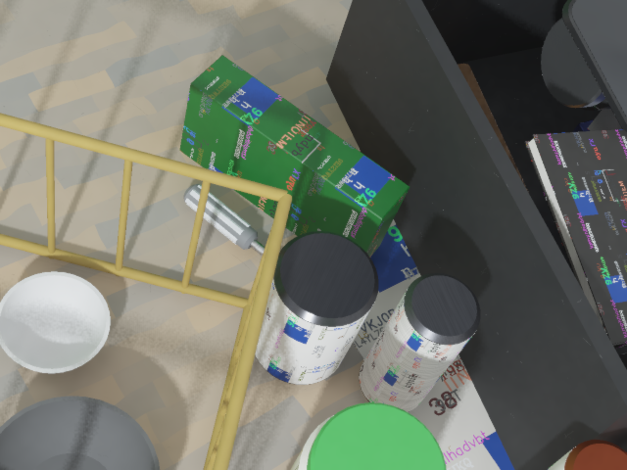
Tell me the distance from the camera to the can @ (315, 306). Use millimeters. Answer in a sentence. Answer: The depth is 703 millimeters.
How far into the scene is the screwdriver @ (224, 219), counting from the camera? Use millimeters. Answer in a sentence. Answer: It's 831 millimeters away.
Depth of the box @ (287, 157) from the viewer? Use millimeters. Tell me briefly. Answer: About 791 millimeters from the camera.
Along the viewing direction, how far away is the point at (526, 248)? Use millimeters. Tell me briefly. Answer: About 706 millimeters from the camera.
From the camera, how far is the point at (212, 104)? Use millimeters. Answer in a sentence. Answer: That's 803 millimeters.
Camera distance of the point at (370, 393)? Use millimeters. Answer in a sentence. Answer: I'd say 782 millimeters.
